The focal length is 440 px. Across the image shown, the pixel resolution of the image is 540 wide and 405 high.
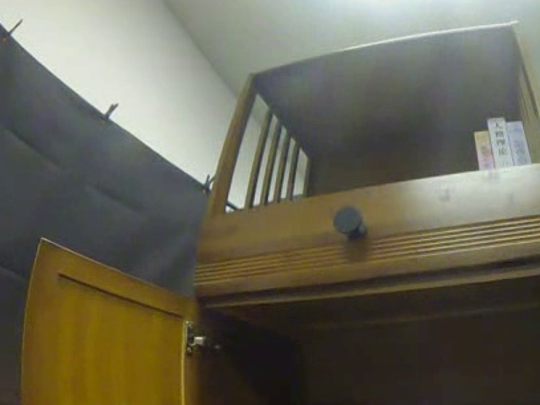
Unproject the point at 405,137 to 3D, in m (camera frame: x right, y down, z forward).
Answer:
(0.305, -0.174, 0.948)

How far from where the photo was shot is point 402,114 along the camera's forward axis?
0.89 meters

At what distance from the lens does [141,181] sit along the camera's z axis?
57.35 inches

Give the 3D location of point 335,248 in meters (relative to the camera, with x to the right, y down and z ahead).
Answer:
(0.072, 0.058, 0.466)

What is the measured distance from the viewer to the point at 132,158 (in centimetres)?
146.9

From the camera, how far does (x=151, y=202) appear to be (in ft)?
4.78

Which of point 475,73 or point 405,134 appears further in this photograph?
point 405,134

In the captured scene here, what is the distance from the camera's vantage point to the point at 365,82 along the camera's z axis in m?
0.84

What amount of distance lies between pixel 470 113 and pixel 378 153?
0.822 feet

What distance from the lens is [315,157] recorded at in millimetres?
1099

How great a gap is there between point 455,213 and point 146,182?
1.25 m

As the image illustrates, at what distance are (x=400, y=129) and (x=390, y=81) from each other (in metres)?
0.15

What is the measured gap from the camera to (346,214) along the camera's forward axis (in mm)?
427

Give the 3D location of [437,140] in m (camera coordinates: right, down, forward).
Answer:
(0.376, -0.170, 0.923)

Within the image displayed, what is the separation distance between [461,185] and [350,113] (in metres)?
0.55

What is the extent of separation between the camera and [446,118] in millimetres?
856

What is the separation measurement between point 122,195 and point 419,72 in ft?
3.34

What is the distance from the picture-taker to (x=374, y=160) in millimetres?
992

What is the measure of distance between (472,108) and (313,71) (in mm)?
349
